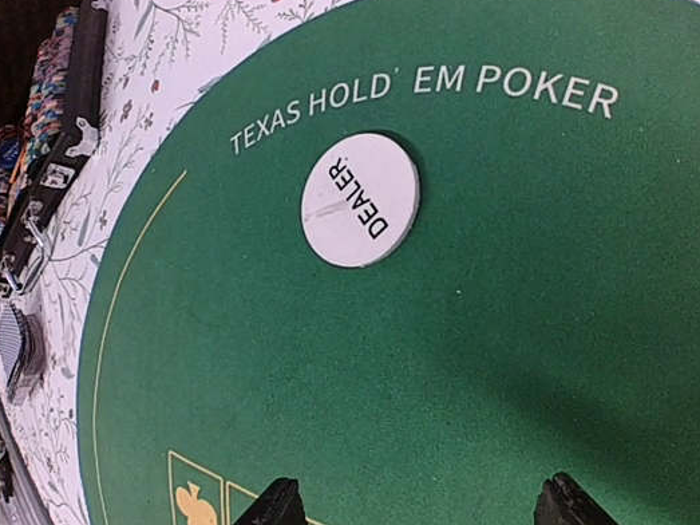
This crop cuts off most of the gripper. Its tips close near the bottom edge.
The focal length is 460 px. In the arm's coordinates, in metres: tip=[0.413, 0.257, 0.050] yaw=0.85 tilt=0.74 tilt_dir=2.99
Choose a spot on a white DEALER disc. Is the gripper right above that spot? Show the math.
White DEALER disc: at (360, 196)
Spot straight below the gripper: (477, 460)
Offset right in the image ≈ -0.037 m
Offset up in the image ≈ 0.085 m
Image right, in the arm's axes = (cos(yaw), sin(yaw)) = (cos(0.85), sin(0.85)) = (0.660, 0.751)
Image up, in the arm's axes = (-sin(yaw), cos(yaw)) = (-0.751, 0.660)
Move = offset right × image right + offset up × image up = -0.037 × (0.660, 0.751) + 0.085 × (-0.751, 0.660) = (-0.088, 0.028) m
New position = tip + move = (0.413, 0.257) + (-0.088, 0.028) = (0.325, 0.285) m
Length of the move = √((-0.088)² + 0.028²) = 0.092 m
Lined up (within 0.02 m)? 0.092 ≥ 0.02, so no
